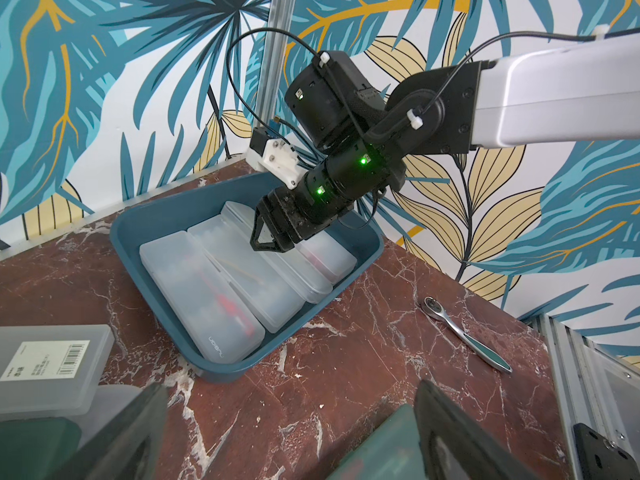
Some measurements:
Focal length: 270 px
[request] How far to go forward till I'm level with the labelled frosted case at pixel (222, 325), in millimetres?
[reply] 180mm.
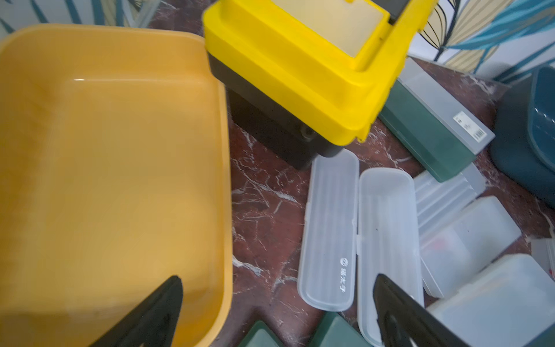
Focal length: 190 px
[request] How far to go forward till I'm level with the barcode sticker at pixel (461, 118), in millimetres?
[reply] 294mm.
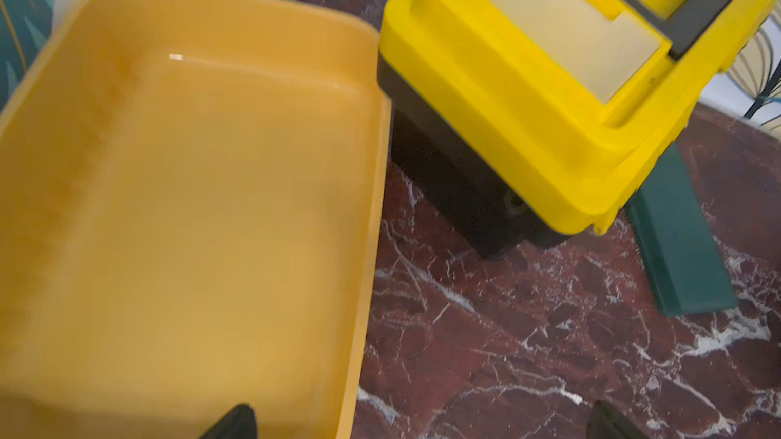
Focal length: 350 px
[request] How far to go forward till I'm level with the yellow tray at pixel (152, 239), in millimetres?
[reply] 178mm.
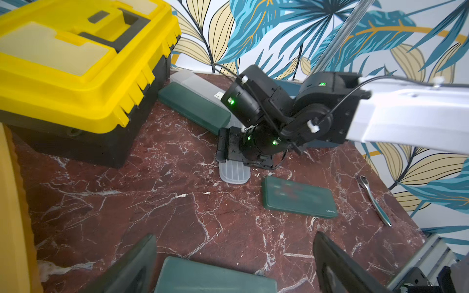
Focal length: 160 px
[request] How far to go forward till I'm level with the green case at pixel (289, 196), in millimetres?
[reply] 240mm.
